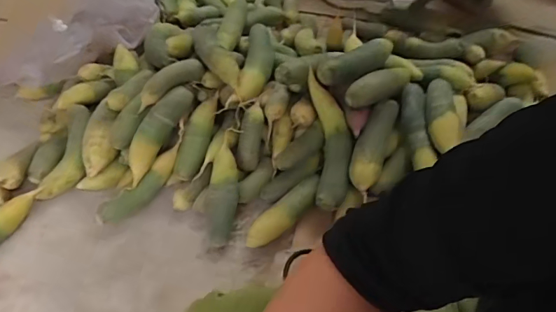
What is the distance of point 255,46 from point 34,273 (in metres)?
0.732

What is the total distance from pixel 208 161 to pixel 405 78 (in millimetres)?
478

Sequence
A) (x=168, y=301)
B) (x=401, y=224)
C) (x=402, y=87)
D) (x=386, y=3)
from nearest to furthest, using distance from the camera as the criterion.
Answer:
(x=401, y=224)
(x=168, y=301)
(x=402, y=87)
(x=386, y=3)

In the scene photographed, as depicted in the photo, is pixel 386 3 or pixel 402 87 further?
pixel 386 3

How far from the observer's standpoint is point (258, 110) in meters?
1.019

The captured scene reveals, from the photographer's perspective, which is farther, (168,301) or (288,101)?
(288,101)

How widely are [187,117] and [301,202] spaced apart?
12.41 inches

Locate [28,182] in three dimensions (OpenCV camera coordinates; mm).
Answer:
(-580, 61, 1056)

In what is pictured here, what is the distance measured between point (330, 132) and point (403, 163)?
6.56 inches

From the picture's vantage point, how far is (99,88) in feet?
3.739

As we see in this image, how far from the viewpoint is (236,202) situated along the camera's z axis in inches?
38.56

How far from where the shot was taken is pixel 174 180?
103.0 cm

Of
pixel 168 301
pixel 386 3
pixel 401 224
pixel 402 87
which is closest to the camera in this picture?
pixel 401 224

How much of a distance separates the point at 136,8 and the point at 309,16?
55.0 centimetres

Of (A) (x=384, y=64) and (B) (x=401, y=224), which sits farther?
(A) (x=384, y=64)

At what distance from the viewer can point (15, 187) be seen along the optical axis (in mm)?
1039

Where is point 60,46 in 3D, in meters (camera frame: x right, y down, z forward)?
(-0.607, -0.306, 1.267)

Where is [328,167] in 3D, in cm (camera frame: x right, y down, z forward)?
(10.7, 2.5, 97.3)

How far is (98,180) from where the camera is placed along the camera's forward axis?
1031 millimetres

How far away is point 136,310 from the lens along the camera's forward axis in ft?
2.785

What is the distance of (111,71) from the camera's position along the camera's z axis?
3.886 feet

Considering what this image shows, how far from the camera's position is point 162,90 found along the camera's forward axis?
99.6 centimetres

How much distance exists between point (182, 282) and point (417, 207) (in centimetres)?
66.2
